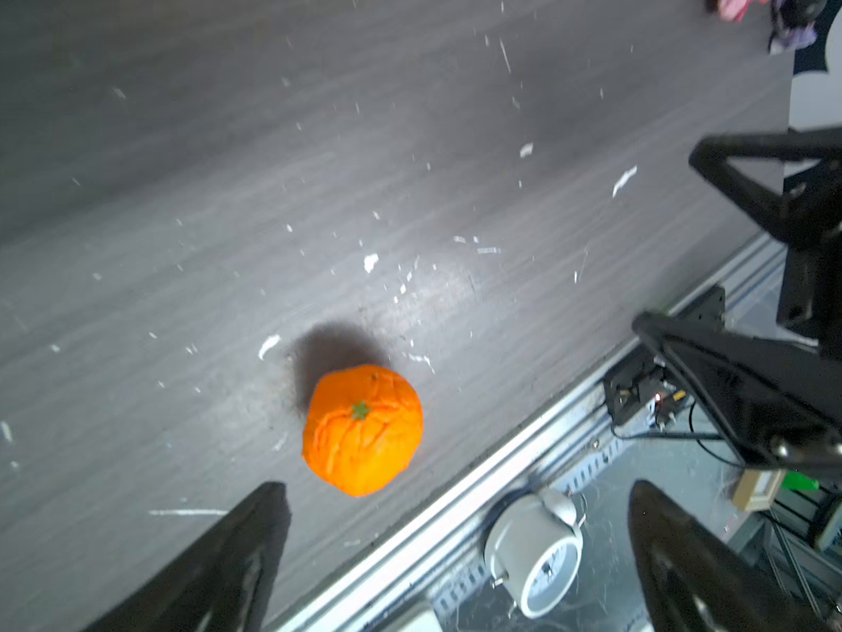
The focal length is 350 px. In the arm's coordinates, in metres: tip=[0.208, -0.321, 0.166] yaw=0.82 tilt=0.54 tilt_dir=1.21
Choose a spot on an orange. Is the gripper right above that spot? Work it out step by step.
Orange: at (363, 420)
Spot straight below the gripper: (333, 331)
Gap right in the image ≈ 0.000 m
Gap up in the image ≈ -0.026 m
Image right, in the arm's axes = (cos(yaw), sin(yaw)) = (cos(0.82), sin(0.82)) = (0.682, 0.731)
Image up, in the arm's axes = (-sin(yaw), cos(yaw)) = (-0.731, 0.682)
Move = gap right * image right + gap up * image up = 0.000 * (0.682, 0.731) + (-0.026) * (-0.731, 0.682) = (0.019, -0.018) m
Goal = tip + move = (0.208, -0.321) + (0.019, -0.018) = (0.227, -0.339) m
Length of the move = sqrt(0.019^2 + (-0.018)^2) = 0.026 m
Lined up (within 0.02 m)? 0.026 >= 0.02, so no
